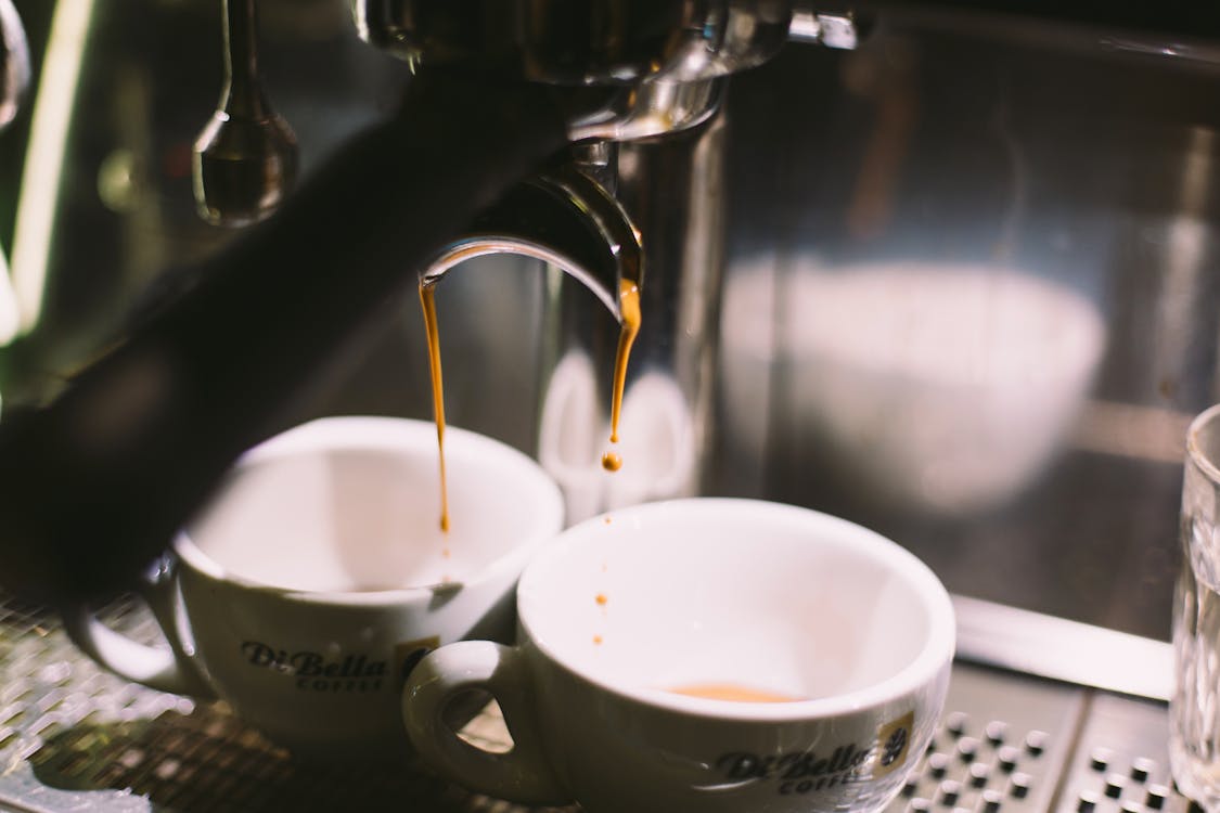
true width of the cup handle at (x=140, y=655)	3.0 centimetres
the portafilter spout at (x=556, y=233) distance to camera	44.7 centimetres
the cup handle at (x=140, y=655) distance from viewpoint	52.6 centimetres
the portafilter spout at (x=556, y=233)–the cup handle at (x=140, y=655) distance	15.6 centimetres
